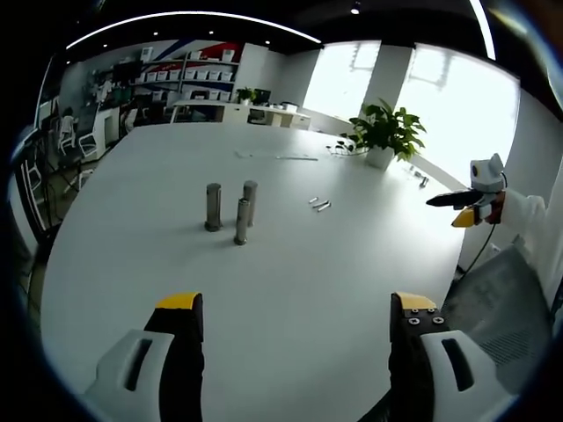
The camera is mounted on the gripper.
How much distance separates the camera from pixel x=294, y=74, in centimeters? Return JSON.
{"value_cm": 394}
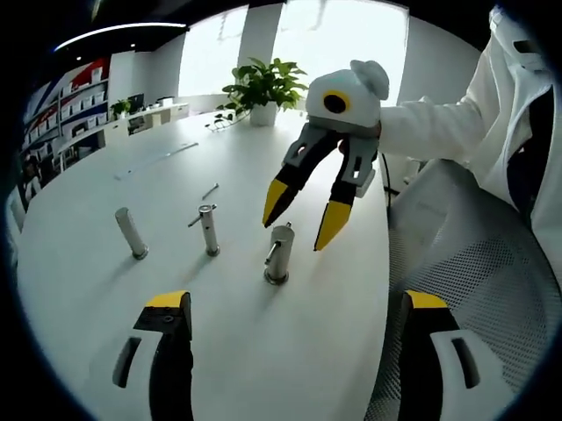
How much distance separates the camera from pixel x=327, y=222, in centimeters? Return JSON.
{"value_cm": 17}
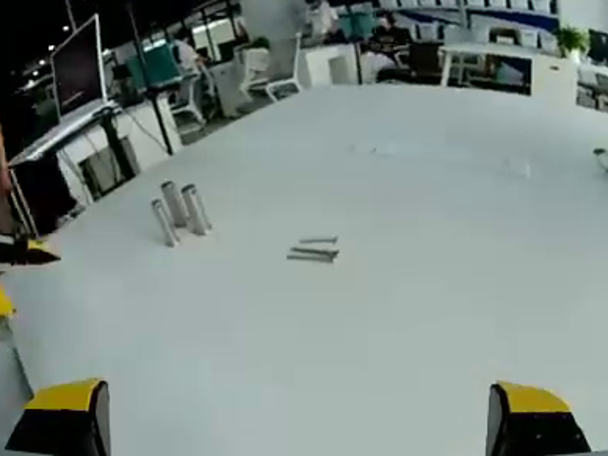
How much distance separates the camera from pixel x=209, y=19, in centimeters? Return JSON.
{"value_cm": 476}
